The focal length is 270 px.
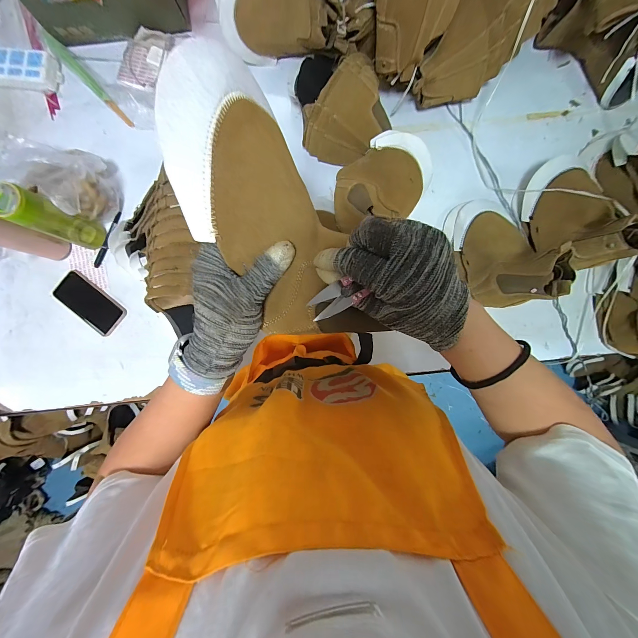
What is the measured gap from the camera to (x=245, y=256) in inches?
9.05

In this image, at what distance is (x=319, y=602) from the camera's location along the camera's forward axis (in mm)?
139

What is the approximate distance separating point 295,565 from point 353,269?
7.33 inches

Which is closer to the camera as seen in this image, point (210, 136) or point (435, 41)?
point (210, 136)

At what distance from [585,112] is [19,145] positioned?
1.300m

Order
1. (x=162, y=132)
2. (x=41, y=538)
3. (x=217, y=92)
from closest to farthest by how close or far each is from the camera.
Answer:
(x=162, y=132)
(x=217, y=92)
(x=41, y=538)

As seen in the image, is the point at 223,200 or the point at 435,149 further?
the point at 435,149

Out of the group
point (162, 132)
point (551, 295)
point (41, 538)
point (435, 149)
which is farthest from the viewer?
point (435, 149)

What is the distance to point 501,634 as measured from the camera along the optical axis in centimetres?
13.1

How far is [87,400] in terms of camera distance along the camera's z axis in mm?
639

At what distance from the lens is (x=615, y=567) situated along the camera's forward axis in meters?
0.162

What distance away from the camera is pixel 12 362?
0.650 m

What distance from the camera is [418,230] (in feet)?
0.677

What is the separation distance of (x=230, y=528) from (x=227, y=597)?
0.105ft

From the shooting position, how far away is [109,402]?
25.16 inches

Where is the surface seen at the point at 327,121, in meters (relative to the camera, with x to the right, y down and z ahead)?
(0.018, -0.410, 0.557)

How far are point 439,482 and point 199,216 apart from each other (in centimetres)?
26.5

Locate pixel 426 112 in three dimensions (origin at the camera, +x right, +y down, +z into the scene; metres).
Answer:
(0.264, -0.508, 0.662)

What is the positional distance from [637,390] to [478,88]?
1.672 m

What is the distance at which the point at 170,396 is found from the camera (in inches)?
10.76

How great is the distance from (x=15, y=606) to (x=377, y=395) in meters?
0.308

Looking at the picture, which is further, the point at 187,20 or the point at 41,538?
the point at 187,20

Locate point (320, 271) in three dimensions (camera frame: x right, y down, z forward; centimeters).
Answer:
(0.2, -4.1, 23.3)
